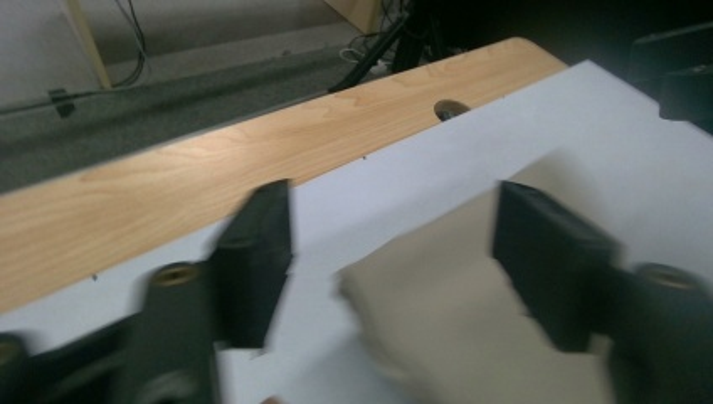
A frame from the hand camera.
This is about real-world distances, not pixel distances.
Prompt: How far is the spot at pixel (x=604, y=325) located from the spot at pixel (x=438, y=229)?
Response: 0.195 meters

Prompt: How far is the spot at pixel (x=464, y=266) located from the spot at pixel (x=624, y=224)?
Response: 0.165 meters

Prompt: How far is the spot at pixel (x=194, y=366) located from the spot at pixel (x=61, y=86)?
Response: 1.598 meters

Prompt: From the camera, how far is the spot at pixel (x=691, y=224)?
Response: 0.322 meters

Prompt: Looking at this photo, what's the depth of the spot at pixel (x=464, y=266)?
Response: 0.251 meters

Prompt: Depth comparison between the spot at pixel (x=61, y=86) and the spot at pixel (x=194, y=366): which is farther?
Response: The spot at pixel (x=61, y=86)

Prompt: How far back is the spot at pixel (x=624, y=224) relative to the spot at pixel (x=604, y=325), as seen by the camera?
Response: 0.235 meters

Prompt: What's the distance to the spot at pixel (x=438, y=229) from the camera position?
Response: 0.267 meters

